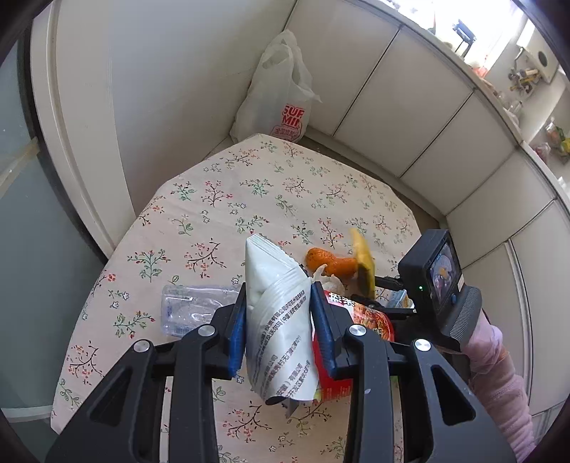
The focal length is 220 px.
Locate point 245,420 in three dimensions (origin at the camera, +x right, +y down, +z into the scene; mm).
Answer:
(-40, 214, 185)

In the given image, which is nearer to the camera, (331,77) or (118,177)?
(118,177)

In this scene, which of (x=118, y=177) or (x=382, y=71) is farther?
(x=382, y=71)

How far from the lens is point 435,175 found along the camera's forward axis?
0.888 m

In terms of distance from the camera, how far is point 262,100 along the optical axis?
2.243ft

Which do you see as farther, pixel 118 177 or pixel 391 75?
pixel 391 75

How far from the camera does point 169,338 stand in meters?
0.210

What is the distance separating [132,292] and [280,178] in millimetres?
318

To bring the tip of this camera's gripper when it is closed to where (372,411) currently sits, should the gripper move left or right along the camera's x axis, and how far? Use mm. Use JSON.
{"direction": "right", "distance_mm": 24}

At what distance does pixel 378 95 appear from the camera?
719 millimetres

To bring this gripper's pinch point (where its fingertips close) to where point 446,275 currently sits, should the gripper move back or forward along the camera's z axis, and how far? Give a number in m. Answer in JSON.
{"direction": "forward", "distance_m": 0.044}

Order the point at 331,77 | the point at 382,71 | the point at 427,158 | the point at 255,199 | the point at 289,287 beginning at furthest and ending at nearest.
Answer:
the point at 427,158
the point at 331,77
the point at 382,71
the point at 255,199
the point at 289,287

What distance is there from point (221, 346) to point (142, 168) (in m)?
0.480

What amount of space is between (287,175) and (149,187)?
34.7 cm

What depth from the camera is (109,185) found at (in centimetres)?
18.9

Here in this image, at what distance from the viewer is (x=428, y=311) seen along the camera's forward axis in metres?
0.168

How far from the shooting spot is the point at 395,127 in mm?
800

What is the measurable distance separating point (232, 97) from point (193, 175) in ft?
1.573

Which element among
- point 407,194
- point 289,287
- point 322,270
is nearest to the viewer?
point 289,287

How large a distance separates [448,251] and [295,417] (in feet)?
0.864

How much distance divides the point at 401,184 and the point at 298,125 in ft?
2.100

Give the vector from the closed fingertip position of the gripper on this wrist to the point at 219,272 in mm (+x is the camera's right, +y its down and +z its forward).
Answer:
(-79, 14, 145)

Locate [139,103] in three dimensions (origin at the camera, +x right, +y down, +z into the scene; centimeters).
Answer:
(-25.7, -24.1, 28.5)

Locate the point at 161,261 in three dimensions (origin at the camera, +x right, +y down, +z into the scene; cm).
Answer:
(-15.5, 3.3, 25.3)

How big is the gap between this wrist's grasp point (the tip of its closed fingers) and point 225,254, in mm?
178

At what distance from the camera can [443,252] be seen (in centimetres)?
18.0

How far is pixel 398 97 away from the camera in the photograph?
2.257 ft
